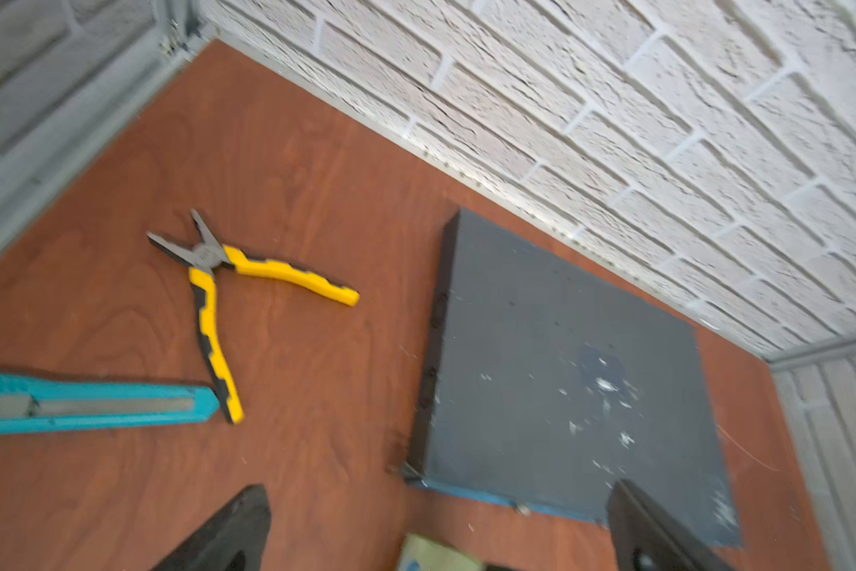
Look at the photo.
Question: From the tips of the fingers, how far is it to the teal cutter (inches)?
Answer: roughly 11.5 inches

